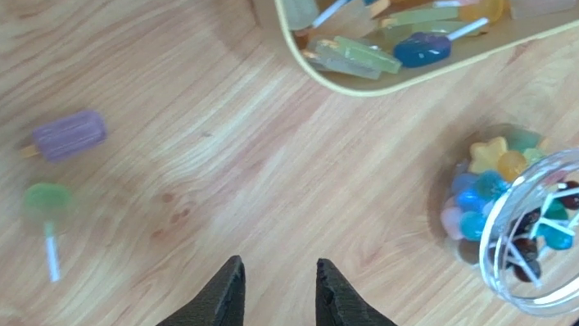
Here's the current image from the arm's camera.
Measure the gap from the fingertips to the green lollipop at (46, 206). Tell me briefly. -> 13 centimeters away.
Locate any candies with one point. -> (421, 52)
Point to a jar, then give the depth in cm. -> (551, 226), 28 centimeters
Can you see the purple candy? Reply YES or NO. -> YES
